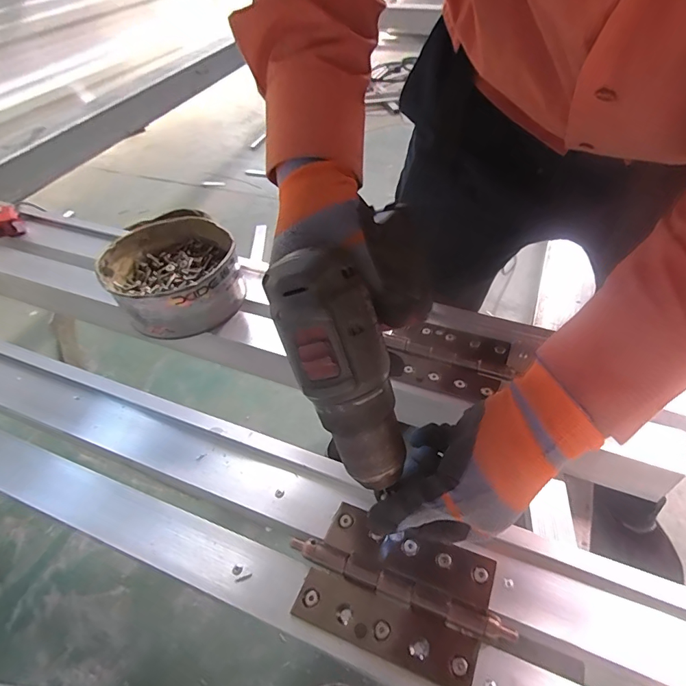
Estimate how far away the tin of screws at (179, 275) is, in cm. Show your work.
Endpoints: (96, 275), (242, 275)
Real span ≈ 19.5 cm
Apparent span = 242 - 96 = 146 px
Focal length ≈ 430 px
Depth = focal length · real span / apparent span = 430 · 19.5 / 146 = 57.4 cm
